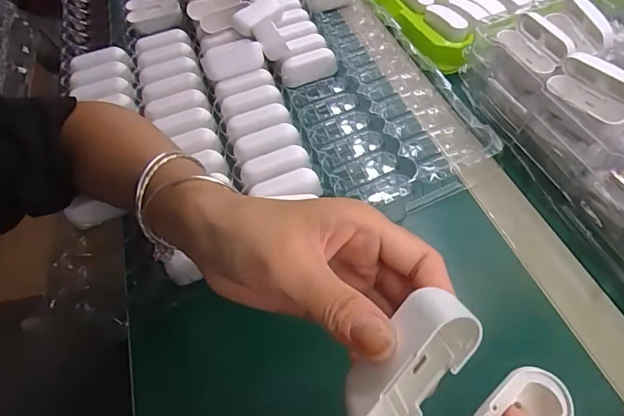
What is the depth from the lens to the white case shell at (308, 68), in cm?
47.6
